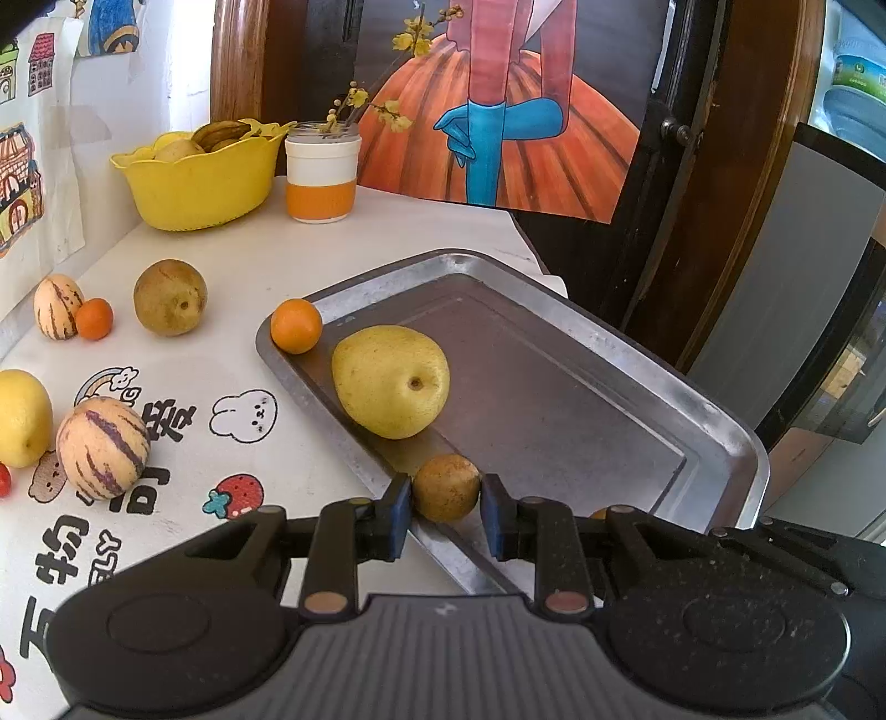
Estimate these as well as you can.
Q: For my depth test, please say which of the mandarin and the yellow basket is the farther object.
A: yellow basket
Q: What depth does the camera see the russet fruit at (cm)? Leave out the unit.
A: 13.7
Q: What's the grasp width for the mandarin (cm)? Leave out the unit.
A: 3.3
Q: distance between the brown pear at (170,298) and the tablecloth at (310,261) (cm)? Leave out the unit.
A: 14.7
